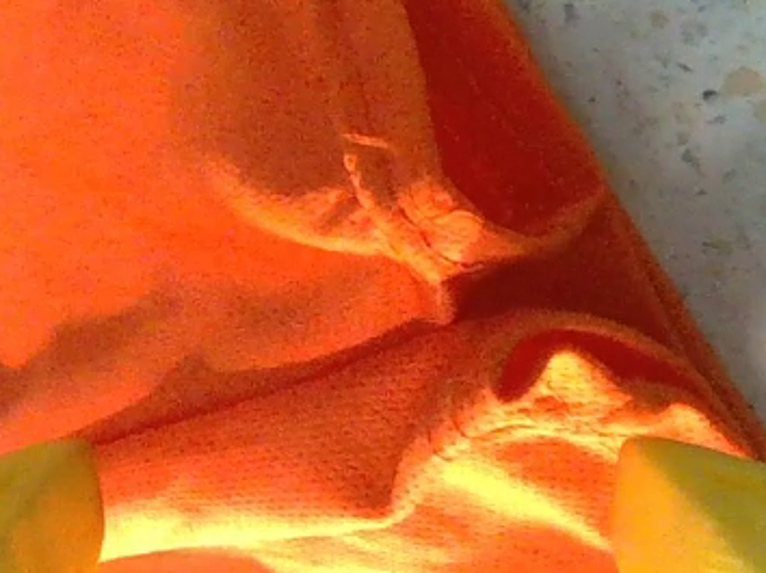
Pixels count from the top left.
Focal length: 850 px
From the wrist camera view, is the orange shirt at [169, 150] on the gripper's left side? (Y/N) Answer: Y
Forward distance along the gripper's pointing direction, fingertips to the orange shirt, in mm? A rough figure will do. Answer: 60
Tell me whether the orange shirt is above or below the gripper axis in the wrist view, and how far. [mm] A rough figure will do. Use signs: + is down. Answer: -12
